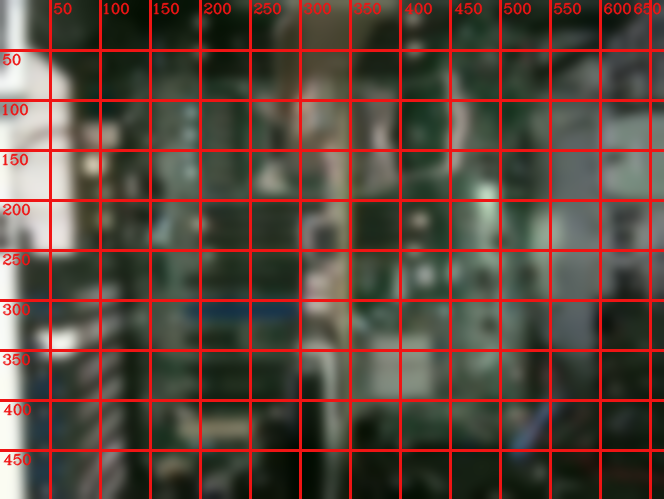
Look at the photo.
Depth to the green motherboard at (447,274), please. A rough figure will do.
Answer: about 41 cm
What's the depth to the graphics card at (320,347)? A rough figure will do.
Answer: about 14 cm
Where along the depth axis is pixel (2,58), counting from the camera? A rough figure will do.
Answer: about 26 cm
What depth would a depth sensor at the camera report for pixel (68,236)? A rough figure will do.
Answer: about 34 cm
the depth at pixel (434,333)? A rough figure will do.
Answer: about 41 cm
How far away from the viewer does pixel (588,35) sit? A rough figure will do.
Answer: about 44 cm
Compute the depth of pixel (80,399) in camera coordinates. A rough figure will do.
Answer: about 30 cm
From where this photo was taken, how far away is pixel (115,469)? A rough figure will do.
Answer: about 36 cm
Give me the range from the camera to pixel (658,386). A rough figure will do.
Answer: about 34 cm
